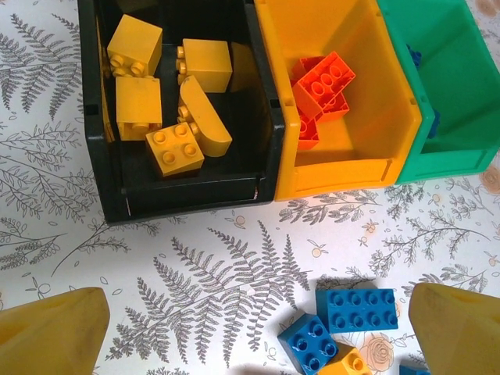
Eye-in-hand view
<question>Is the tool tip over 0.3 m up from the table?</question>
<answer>no</answer>
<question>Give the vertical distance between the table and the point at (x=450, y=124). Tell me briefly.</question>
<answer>Relative to the table, the height of the point at (x=450, y=124) is 0.022 m.</answer>
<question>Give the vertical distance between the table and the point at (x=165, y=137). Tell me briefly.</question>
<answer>Relative to the table, the height of the point at (x=165, y=137) is 0.043 m.</answer>
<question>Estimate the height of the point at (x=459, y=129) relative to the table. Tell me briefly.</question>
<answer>Relative to the table, the height of the point at (x=459, y=129) is 0.029 m.</answer>
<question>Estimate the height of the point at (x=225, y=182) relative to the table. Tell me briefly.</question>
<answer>The point at (x=225, y=182) is 0.044 m above the table.</answer>
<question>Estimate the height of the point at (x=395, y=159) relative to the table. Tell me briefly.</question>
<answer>Relative to the table, the height of the point at (x=395, y=159) is 0.050 m.</answer>
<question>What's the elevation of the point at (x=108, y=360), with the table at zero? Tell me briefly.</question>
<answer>Measured up from the table, the point at (x=108, y=360) is at 0.000 m.</answer>
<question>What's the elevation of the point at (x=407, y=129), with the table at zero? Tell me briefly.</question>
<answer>The point at (x=407, y=129) is 0.069 m above the table.</answer>
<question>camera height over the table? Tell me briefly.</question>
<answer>The camera is 0.245 m above the table.</answer>
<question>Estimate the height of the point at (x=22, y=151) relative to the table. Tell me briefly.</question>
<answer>Measured up from the table, the point at (x=22, y=151) is at 0.000 m.</answer>
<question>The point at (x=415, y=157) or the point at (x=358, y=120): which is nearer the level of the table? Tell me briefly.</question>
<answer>Of the point at (x=415, y=157) and the point at (x=358, y=120), the point at (x=358, y=120) is lower.</answer>
